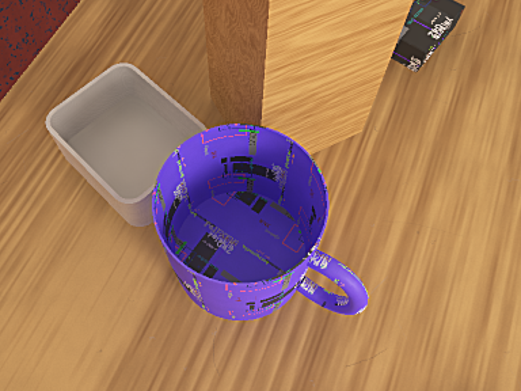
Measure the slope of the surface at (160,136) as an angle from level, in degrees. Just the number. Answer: 0
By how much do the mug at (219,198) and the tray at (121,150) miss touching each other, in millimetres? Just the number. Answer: 14
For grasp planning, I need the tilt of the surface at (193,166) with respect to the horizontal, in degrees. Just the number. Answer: 89
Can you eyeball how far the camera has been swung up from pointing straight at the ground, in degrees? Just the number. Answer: 25
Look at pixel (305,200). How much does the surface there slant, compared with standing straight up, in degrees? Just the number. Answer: 1
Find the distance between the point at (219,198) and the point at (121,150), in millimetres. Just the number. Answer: 83
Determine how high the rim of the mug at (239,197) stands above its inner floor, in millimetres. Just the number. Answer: 81
